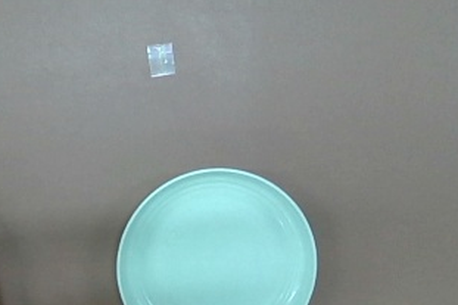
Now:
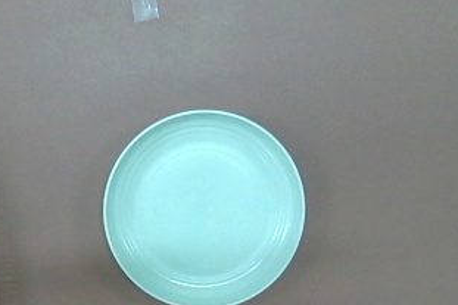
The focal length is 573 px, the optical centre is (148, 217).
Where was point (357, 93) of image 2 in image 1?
[370, 152]
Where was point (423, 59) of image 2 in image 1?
[435, 120]
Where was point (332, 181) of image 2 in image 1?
[343, 238]
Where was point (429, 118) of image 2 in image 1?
[439, 177]
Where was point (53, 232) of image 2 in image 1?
[65, 283]
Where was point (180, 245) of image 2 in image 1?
[192, 298]
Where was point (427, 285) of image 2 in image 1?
out of view
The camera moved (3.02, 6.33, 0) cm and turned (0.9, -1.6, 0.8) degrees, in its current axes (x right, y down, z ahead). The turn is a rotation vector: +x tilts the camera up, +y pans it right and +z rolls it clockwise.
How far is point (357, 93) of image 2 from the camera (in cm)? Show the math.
In image 1: (370, 152)
Lens distortion: small
Corrected for the turn = (370, 152) rotated by (-0.9, 1.6, -0.8) degrees = (387, 157)
Disparity in y = 157 - 93 = 64 px
Pixels from centre = 157 - 217 = -60 px
Depth = (focal length × move down - pixels from centre × move ahead) / disparity = (573 × 6.33 - (-60) × 0) / 64 = (3627.09 - 0) / 64 = 3627.09 / 64 = 56.7 cm
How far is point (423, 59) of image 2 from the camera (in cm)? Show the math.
In image 1: (435, 120)
Lens distortion: small
Corrected for the turn = (435, 120) rotated by (-0.9, 1.6, -0.8) degrees = (453, 124)
Disparity in y = 124 - 59 = 65 px
Pixels from centre = 124 - 217 = -93 px
Depth = (focal length × move down - pixels from centre × move ahead) / disparity = (573 × 6.33 - (-93) × 0) / 65 = (3627.09 - 0) / 65 = 3627.09 / 65 = 55.8 cm
